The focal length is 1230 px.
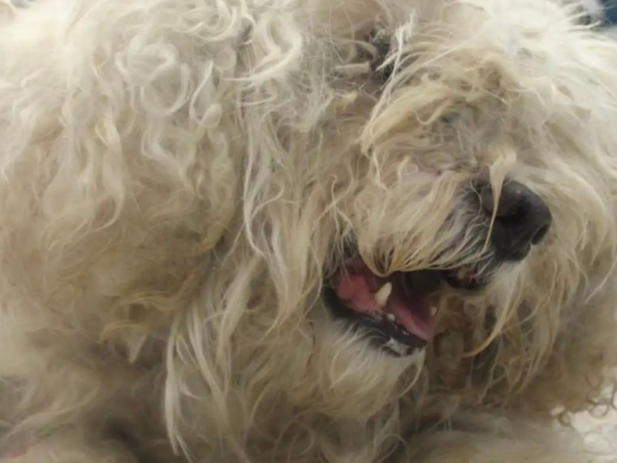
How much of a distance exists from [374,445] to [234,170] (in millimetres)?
204

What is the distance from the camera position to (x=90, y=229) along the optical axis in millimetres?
684

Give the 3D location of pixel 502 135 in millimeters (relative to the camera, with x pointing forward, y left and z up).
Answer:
(717, -113, 56)

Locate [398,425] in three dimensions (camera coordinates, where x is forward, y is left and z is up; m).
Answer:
(0.79, -0.06, -0.12)

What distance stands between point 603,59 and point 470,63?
165mm

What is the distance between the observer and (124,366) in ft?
2.55

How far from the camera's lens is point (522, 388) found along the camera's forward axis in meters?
0.80

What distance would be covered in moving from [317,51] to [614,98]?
22cm

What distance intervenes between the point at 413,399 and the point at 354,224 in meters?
0.16

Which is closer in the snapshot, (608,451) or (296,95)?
(296,95)

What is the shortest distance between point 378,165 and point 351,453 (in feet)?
0.65

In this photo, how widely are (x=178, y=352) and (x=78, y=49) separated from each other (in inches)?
7.4

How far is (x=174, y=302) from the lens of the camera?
719mm

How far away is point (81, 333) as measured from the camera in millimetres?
754

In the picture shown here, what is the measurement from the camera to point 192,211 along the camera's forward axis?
2.30 feet

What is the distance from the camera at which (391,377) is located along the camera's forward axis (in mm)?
722

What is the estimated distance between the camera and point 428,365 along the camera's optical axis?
30.7 inches

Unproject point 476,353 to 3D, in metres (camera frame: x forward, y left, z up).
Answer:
(0.77, -0.11, -0.08)

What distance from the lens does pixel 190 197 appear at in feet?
2.27

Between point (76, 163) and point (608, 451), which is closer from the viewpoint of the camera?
point (76, 163)
